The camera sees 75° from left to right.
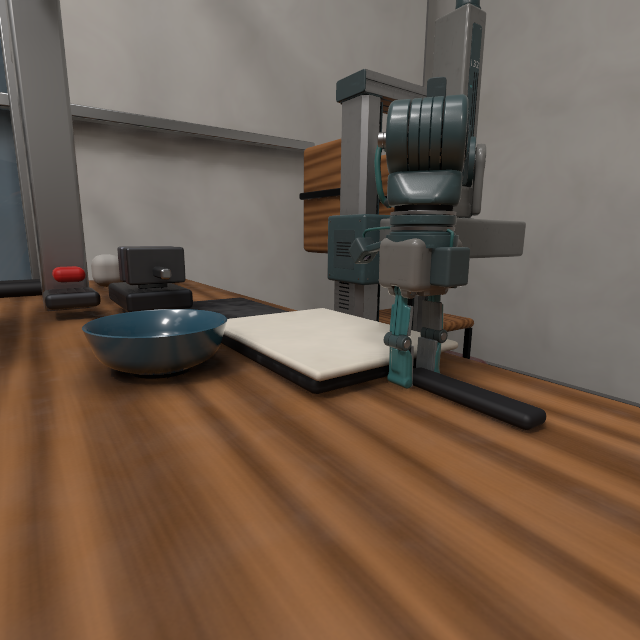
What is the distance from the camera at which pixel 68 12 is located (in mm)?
1662

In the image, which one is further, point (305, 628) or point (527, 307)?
point (527, 307)

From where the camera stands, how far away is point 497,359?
2.977 m

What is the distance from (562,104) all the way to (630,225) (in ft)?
2.704

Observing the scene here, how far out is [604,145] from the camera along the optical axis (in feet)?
7.552

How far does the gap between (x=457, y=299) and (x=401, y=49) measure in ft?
5.725

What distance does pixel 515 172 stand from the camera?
2.723 metres

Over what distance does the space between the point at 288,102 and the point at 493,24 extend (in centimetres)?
158.0

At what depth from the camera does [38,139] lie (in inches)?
29.78

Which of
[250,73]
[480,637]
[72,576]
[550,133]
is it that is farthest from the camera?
[550,133]

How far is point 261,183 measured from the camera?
7.429 feet

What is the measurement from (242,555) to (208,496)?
54mm

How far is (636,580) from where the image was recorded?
0.189 m

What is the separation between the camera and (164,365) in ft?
1.359

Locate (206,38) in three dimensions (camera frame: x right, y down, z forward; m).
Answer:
(-0.539, -1.336, 1.977)

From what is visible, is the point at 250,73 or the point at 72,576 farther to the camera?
the point at 250,73

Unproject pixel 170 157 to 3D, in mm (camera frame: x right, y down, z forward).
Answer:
(-709, -770, 1974)

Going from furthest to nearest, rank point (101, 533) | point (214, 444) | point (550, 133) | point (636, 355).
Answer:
point (550, 133), point (636, 355), point (214, 444), point (101, 533)

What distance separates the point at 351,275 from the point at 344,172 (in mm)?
267

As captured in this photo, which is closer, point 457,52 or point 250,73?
point 457,52

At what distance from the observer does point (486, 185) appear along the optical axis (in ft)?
9.512

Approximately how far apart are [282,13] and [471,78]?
1570 millimetres

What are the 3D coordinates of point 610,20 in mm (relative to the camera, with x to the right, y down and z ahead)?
(1547, -1595, 2217)
